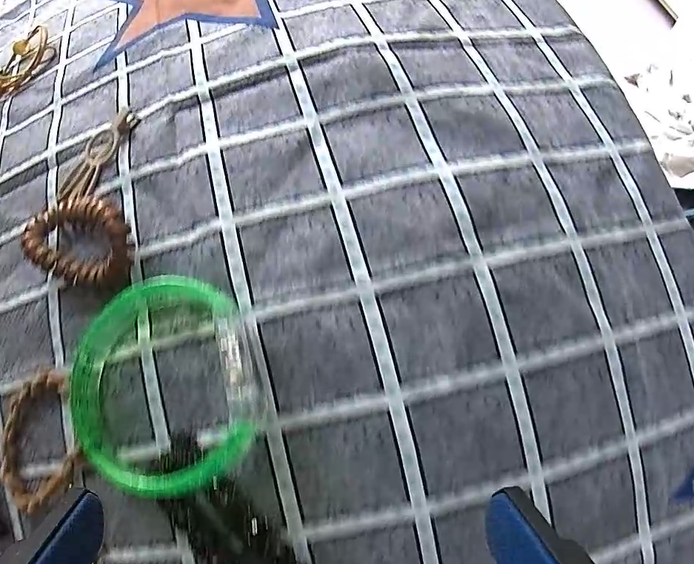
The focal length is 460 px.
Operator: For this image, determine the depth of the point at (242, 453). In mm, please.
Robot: approximately 148 mm
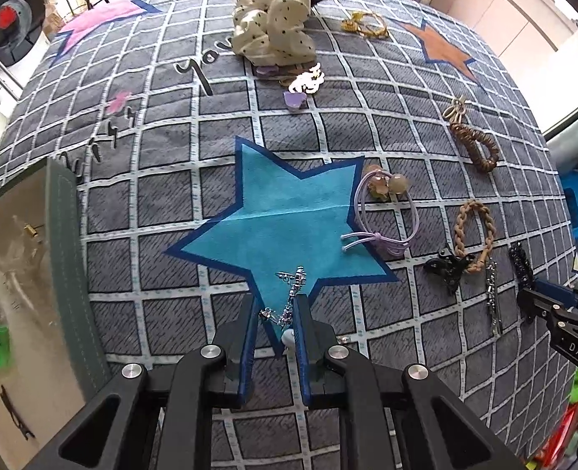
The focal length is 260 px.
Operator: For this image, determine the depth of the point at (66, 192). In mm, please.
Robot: approximately 126 mm
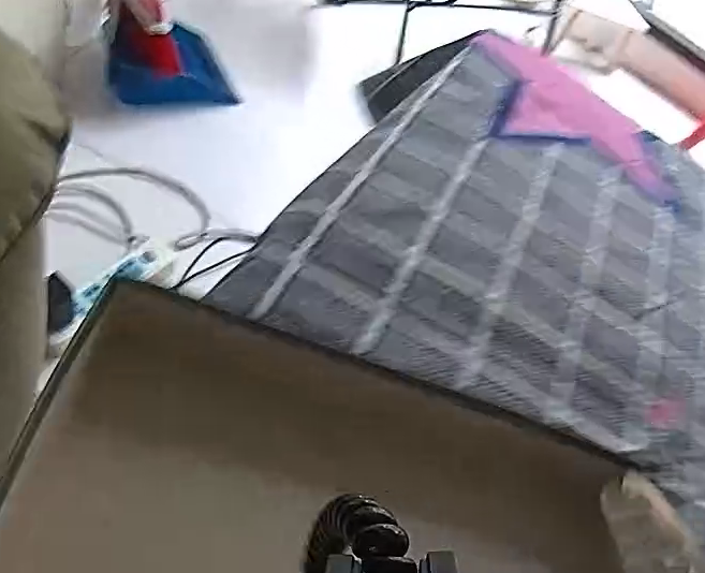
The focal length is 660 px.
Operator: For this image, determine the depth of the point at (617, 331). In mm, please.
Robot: approximately 324 mm
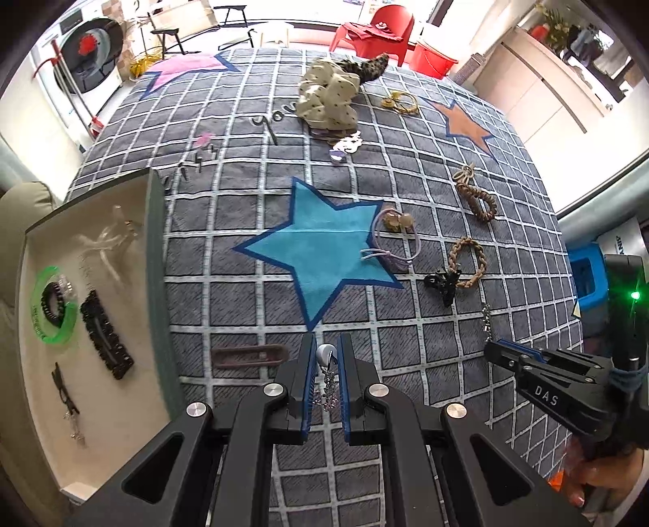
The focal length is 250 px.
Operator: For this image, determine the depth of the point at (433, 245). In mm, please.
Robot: approximately 229 mm
